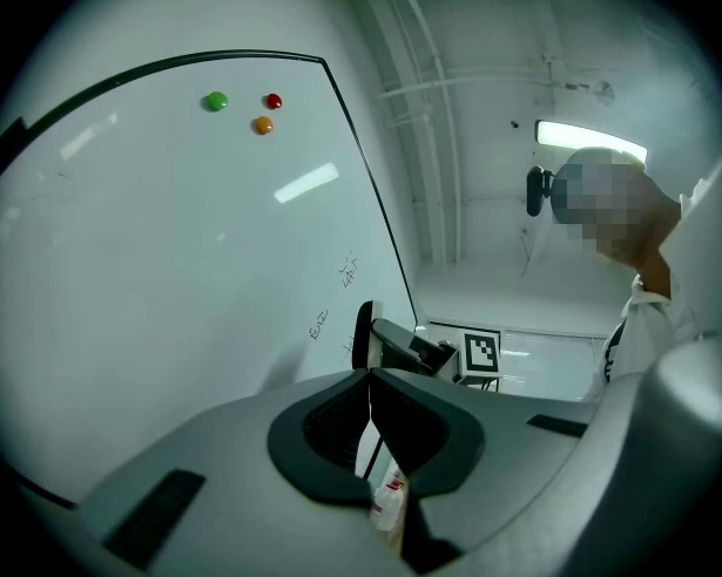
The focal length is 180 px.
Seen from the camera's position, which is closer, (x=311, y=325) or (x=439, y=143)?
(x=311, y=325)

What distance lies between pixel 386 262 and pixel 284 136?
1.554 feet

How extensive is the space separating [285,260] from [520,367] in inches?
99.77

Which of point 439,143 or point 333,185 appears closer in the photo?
point 333,185

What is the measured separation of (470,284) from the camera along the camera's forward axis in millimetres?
2377

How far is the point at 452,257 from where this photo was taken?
266.8 centimetres

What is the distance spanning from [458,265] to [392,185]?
1778mm

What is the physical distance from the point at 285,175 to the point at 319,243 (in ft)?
0.453

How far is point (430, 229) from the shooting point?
244.8cm

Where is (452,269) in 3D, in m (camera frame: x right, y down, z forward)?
(1.465, -0.308, 2.633)

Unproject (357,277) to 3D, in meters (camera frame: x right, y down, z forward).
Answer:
(-0.009, -0.029, 0.458)

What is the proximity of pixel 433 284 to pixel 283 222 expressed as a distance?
2648 millimetres

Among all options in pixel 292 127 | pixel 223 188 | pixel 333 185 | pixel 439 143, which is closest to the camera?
pixel 223 188

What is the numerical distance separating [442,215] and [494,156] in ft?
3.082

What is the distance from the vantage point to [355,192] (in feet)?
1.384

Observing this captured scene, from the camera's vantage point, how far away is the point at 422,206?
7.307ft

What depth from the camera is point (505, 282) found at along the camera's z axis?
7.126 ft

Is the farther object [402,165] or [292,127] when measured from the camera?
[402,165]

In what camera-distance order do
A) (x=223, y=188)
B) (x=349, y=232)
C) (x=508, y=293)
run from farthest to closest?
(x=508, y=293), (x=349, y=232), (x=223, y=188)

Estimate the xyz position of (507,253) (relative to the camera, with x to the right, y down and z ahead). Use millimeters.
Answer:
(2259, -528, 2231)

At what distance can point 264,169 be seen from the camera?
220 mm

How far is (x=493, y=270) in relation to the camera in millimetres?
2343

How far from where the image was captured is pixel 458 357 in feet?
0.667
